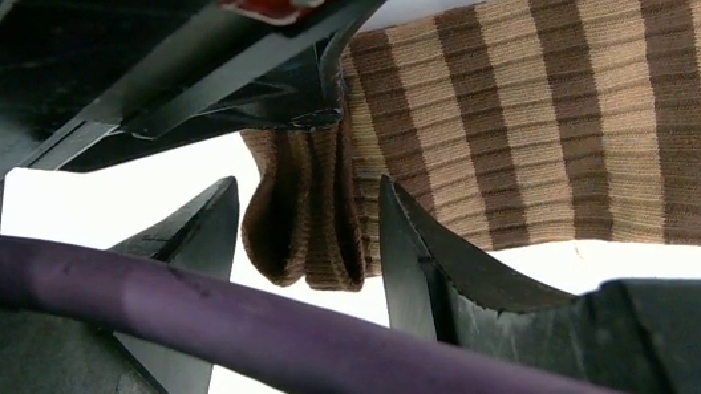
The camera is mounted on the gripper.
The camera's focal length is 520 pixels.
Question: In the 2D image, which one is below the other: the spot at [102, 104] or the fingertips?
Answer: the fingertips

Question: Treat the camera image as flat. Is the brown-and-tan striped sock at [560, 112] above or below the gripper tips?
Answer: above

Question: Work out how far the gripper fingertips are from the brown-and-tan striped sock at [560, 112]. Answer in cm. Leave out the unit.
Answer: 7.6

